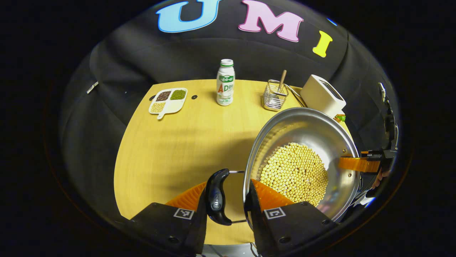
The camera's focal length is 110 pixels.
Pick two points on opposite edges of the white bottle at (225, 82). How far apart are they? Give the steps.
True size ≈ 5.8 cm
Edges: (216, 81), (234, 83)
Apparent size = √((234 − 216)² + (83 − 81)²) = 18 px
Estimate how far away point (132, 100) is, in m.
0.561
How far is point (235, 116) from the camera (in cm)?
41.3
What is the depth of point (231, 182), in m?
0.273
